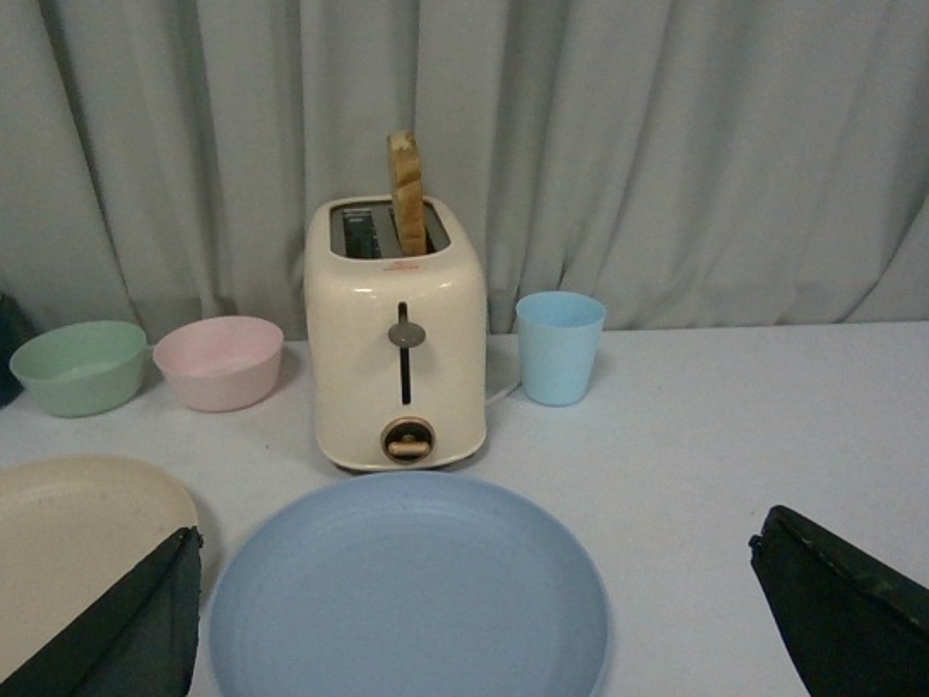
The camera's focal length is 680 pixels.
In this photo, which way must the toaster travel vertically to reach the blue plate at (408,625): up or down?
down
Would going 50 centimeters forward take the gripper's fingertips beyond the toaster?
yep
